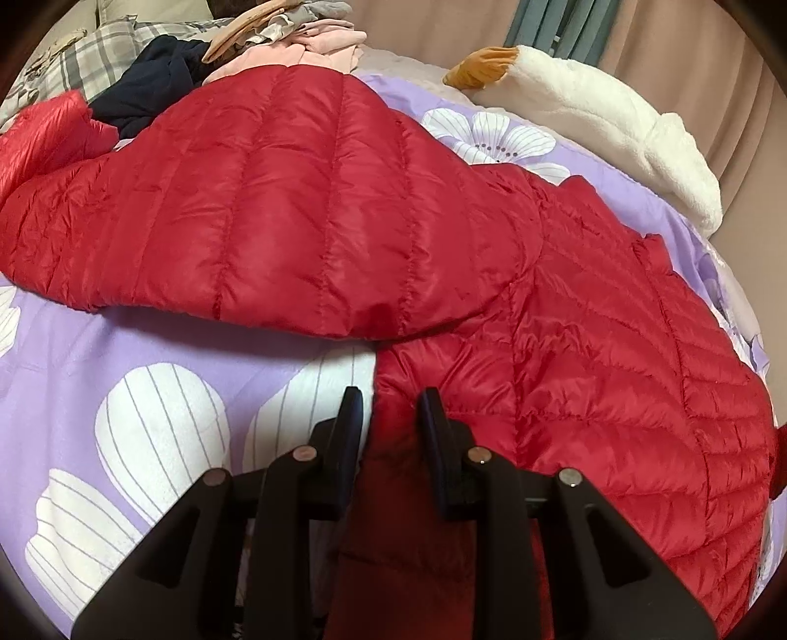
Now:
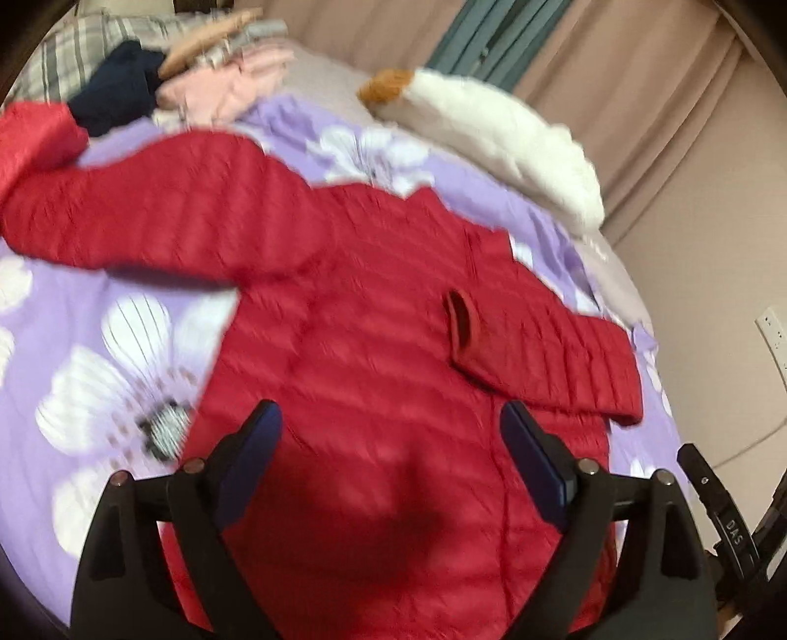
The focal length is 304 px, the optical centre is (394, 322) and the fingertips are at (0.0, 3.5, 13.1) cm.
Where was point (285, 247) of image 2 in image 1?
[461, 265]
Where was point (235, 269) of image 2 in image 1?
[370, 314]
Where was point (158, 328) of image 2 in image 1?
[201, 435]
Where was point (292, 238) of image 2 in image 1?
[469, 245]
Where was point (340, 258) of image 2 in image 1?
[538, 281]
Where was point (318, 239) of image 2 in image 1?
[506, 249]
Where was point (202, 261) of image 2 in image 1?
[292, 299]
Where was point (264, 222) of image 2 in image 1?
[416, 211]
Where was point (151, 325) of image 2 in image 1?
[187, 429]
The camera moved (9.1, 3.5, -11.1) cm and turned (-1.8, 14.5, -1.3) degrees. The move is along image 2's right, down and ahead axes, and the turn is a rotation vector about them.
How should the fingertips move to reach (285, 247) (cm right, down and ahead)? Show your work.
In image 1: (461, 265)
Lens distortion: too large to triangulate
Estimated depth ≈ 24.8 cm
Right of the camera ≈ -9.5 cm
Down from the camera ≈ -6.5 cm
Offset = (right, down, depth) - fingertips = (-9.5, -6.5, 24.8) - (0.0, 3.5, 13.1) = (-9.5, -10.0, 11.7) cm
Would the fingertips close on that exact spot? no
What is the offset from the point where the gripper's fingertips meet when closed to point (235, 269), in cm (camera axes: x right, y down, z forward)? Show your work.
In image 1: (370, 314)
Lens distortion: too large to triangulate
Estimated depth ≈ 21.9 cm
Right of the camera ≈ -12.8 cm
Down from the camera ≈ -4.3 cm
Offset = (right, down, depth) - fingertips = (-12.8, -4.3, 21.9) - (0.0, 3.5, 13.1) = (-12.8, -7.8, 8.8) cm
Would the fingertips close on that exact spot? no
